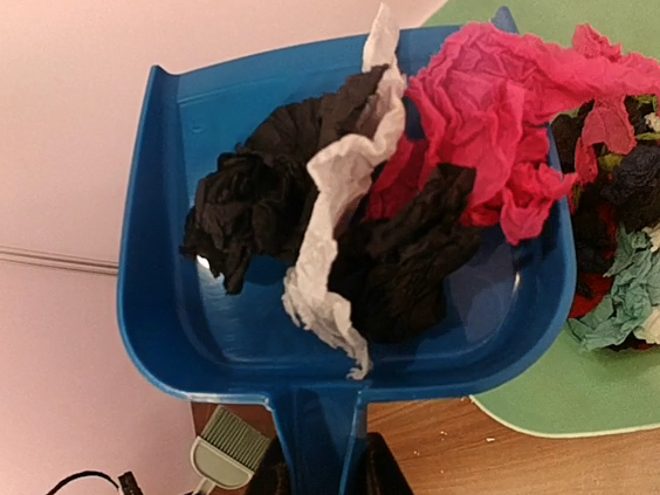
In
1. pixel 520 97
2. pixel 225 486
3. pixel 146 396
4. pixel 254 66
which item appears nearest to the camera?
pixel 520 97

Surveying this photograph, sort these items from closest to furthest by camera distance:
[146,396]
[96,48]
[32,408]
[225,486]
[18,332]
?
1. [96,48]
2. [225,486]
3. [32,408]
4. [18,332]
5. [146,396]

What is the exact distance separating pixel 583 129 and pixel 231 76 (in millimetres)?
240

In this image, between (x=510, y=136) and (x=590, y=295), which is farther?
(x=590, y=295)

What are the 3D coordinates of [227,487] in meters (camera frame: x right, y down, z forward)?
(-0.161, 0.384, 0.541)

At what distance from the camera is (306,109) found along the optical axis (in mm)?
107

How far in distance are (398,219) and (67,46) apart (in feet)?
1.839

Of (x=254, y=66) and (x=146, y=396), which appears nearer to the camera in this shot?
(x=254, y=66)

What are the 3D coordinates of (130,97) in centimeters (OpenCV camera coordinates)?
(-30.7, -23.1, 53.0)

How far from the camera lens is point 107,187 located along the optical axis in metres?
0.695

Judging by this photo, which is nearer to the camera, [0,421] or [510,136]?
[510,136]

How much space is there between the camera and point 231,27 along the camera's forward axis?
1.551 feet

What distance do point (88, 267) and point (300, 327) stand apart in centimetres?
101.9

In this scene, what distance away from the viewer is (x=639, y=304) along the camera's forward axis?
18.9cm

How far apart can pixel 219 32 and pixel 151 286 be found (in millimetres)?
489

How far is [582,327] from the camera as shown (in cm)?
23.9

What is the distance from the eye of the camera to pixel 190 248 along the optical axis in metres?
0.109

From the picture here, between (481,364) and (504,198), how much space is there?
38 mm

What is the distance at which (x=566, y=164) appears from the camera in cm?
25.5

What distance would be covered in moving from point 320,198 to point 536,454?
39.2cm

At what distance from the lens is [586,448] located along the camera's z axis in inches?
11.58

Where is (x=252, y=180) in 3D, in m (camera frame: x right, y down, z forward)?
(-0.021, -0.018, 0.107)

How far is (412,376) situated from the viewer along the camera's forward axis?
8.6 centimetres
